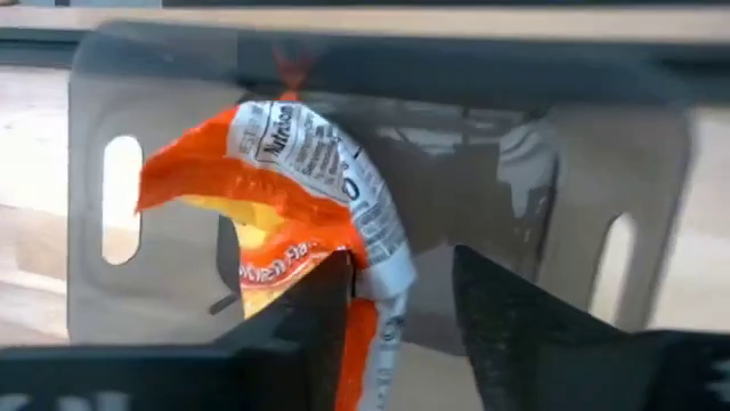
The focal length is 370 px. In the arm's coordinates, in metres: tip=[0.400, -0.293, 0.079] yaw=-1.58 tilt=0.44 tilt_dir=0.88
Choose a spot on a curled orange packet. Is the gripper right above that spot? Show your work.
Curled orange packet: at (285, 171)
Where the gripper would land: (400, 267)
Error right in the picture ≈ -0.032 m
Error up in the picture ≈ 0.028 m
Picture right, in the arm's axes = (cos(yaw), sin(yaw)) = (cos(-1.58), sin(-1.58)) = (-0.009, -1.000)
Picture up, in the arm's axes = (-sin(yaw), cos(yaw)) = (1.000, -0.009)
Move = error right × picture right + error up × picture up = -0.032 × (-0.009, -1.000) + 0.028 × (1.000, -0.009) = (0.028, 0.032) m
Goal = tip + move = (0.400, -0.293) + (0.028, 0.032) = (0.428, -0.261) m
Distance to move = √(0.028² + 0.032²) = 0.043 m
Lined up (within 0.02 m)? 0.043 ≥ 0.02, so no
